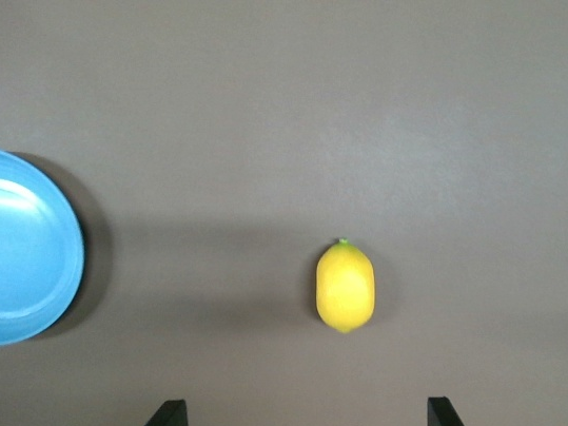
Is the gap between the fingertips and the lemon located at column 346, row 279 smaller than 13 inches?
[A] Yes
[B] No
[A] Yes
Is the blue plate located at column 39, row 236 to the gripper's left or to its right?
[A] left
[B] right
[A] left
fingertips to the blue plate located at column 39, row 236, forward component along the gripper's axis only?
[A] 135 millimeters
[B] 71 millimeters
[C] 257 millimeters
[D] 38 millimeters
[C] 257 millimeters
